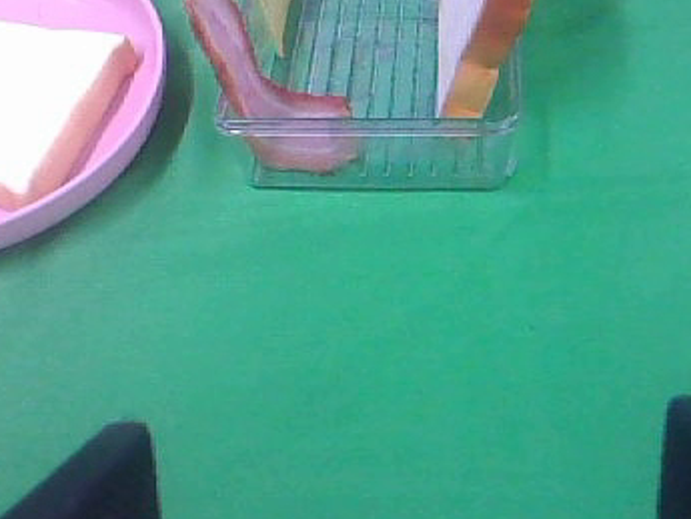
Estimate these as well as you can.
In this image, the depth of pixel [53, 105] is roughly 0.479 meters.
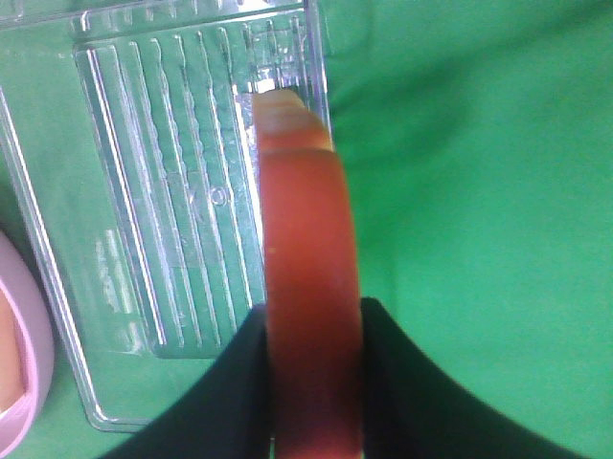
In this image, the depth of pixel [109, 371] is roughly 0.291 meters.
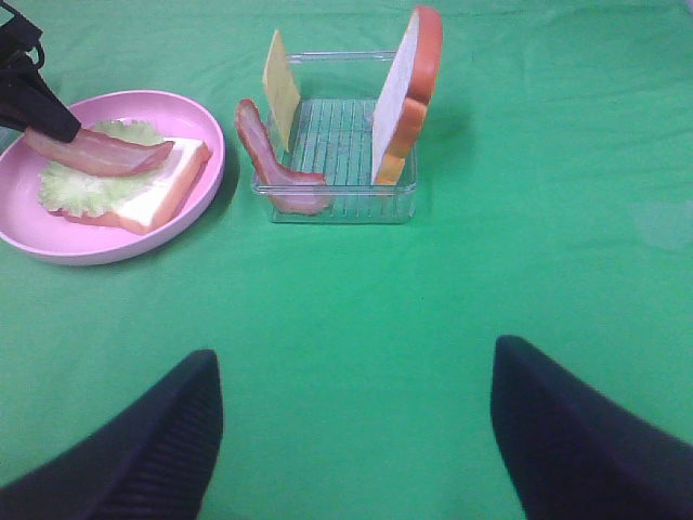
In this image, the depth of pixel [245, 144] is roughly 0.428 meters.
